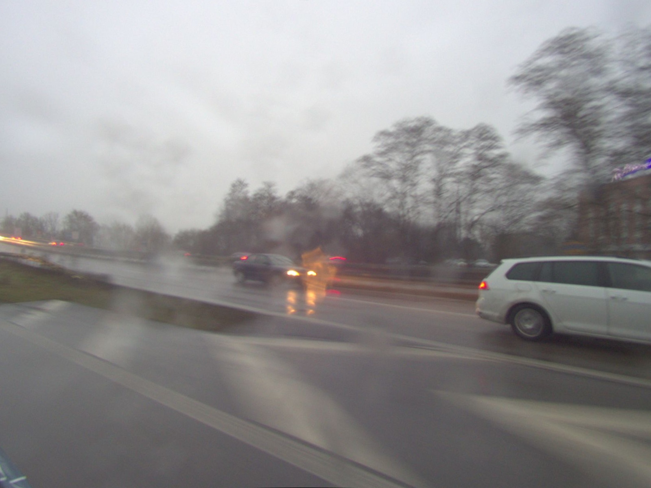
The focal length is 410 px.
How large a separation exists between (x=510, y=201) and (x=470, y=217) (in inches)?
235

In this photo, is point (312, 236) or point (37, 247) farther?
point (37, 247)

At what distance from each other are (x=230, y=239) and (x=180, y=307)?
5928cm

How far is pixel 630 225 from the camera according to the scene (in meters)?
27.1

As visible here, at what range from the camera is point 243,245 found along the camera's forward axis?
212 ft

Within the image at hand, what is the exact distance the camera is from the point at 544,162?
29.3m

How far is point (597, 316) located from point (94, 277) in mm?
15824

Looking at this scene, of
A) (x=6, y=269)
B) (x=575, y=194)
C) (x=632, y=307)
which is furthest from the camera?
(x=575, y=194)

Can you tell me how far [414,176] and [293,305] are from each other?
38960mm

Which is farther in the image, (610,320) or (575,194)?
(575,194)

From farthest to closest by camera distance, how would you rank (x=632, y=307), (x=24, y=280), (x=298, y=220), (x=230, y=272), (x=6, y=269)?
(x=298, y=220) > (x=6, y=269) > (x=24, y=280) > (x=230, y=272) > (x=632, y=307)

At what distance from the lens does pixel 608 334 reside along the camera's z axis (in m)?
6.20

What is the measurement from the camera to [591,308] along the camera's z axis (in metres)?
6.34

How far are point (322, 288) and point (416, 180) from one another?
103 ft

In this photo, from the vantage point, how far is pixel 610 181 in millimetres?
28044

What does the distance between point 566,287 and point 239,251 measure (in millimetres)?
61254

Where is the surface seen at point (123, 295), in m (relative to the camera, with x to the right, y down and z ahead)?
(-6.74, 1.68, 13.24)

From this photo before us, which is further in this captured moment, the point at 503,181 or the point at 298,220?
the point at 298,220

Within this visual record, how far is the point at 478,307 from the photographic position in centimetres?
749

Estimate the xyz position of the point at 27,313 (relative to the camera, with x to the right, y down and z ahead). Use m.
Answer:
(-7.90, 1.79, 10.38)

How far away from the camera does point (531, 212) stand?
40585mm

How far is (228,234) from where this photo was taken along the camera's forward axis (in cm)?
6783

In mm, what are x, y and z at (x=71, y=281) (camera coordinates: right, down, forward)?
(-11205, 1603, 17364)
